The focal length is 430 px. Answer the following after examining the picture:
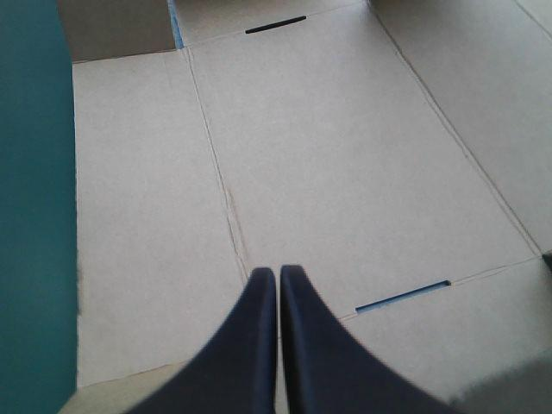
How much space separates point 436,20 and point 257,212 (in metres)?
0.259

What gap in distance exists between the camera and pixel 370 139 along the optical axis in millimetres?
327

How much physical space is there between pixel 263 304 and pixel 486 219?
23.7cm

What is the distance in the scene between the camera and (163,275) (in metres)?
0.276

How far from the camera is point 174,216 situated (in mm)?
300

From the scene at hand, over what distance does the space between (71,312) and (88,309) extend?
0.42 inches

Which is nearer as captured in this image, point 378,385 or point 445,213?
point 378,385

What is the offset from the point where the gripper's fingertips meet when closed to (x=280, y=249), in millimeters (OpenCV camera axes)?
(4, 11, 161)

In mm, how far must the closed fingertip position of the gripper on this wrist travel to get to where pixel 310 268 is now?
155

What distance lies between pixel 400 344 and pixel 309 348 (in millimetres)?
189

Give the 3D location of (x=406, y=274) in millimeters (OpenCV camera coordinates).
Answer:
(83, 55, 266)

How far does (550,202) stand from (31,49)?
46.4 centimetres

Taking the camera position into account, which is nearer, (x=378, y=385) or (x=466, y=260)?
(x=378, y=385)

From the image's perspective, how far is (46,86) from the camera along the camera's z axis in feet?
1.272

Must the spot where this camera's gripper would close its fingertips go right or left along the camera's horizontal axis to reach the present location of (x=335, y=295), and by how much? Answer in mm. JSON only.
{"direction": "right", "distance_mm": 37}

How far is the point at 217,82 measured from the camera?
1.233 ft

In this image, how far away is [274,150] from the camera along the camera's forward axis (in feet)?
1.076

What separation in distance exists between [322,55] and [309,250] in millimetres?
194

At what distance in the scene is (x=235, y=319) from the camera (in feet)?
0.289

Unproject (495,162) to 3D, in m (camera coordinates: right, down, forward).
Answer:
(0.159, -0.017, 0.307)

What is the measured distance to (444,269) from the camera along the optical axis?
26.6 cm

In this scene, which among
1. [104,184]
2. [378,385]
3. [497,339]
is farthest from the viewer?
[104,184]

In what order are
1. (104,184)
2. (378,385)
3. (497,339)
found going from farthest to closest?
(104,184), (497,339), (378,385)

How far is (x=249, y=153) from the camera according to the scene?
32.8cm

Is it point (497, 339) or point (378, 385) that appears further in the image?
point (497, 339)

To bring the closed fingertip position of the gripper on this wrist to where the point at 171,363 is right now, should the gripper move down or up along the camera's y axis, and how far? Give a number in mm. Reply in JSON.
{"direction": "down", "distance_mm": 70}

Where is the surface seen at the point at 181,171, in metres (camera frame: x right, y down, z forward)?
(-0.069, -0.011, 0.323)
